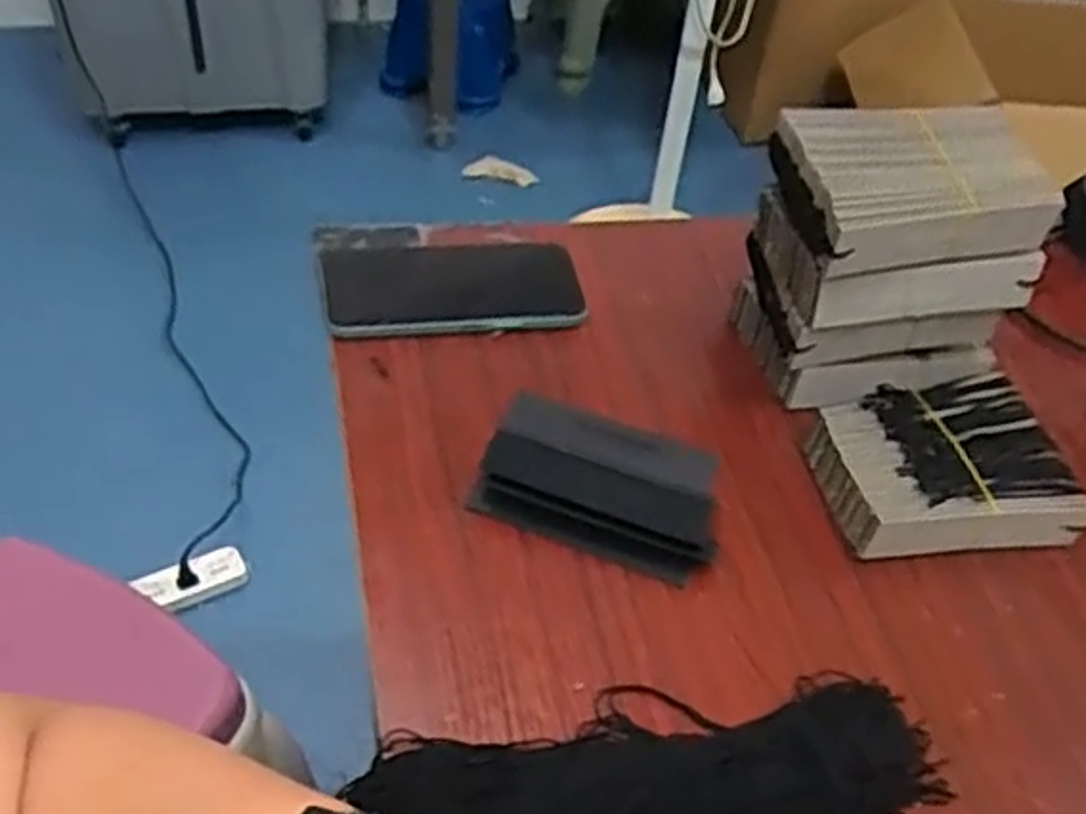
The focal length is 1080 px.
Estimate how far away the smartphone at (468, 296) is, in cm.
67.5
